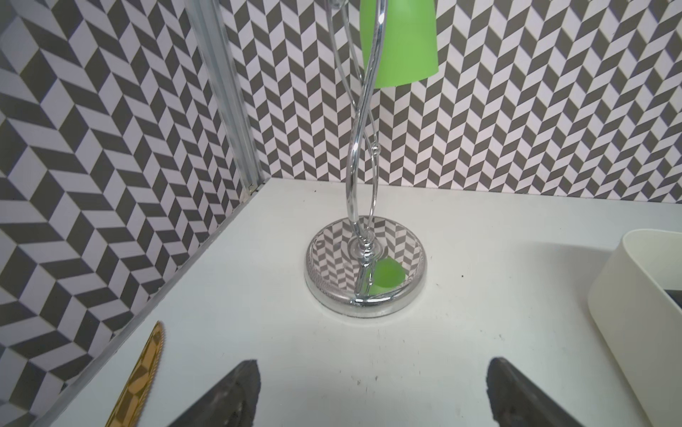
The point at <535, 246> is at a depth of 0.32 metres.
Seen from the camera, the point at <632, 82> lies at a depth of 0.36 metres.
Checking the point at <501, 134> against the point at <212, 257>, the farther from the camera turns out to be the point at <501, 134>.
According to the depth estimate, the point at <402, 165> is 0.46 metres from the camera.
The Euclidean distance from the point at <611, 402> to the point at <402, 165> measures 0.38 metres.
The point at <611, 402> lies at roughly 0.19 metres from the camera.
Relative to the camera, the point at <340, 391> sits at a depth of 0.19 metres.
